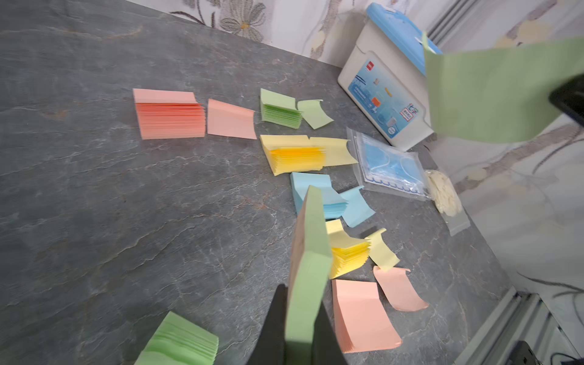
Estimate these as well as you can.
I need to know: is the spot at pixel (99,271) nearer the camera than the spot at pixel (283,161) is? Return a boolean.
true

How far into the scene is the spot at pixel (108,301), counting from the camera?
7.2 inches

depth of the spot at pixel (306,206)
3.8 inches

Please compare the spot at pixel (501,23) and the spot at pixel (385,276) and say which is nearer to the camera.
the spot at pixel (385,276)

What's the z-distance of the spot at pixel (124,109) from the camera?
10.7 inches

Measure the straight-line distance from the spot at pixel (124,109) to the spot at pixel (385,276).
17.6 inches

